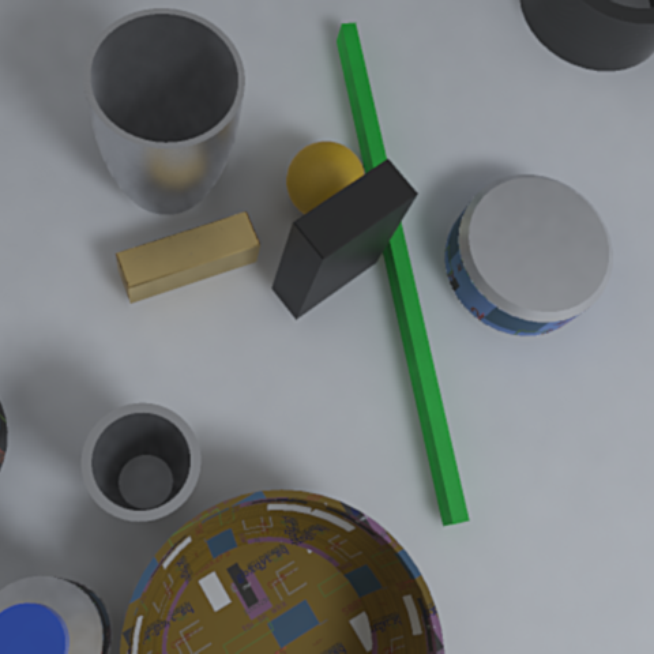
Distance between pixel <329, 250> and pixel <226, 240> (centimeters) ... 8.3
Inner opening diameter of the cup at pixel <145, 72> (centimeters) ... 6.8
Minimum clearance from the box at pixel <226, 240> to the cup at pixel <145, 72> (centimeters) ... 1.4
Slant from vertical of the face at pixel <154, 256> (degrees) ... 90
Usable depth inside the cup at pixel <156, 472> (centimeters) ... 7.0
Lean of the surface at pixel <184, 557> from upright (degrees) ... 18
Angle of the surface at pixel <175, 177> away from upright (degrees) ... 2
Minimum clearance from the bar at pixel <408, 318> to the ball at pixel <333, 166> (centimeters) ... 0.8
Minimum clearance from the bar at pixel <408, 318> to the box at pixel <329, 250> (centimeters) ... 0.5
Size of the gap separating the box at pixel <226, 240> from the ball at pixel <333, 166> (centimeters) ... 2.7
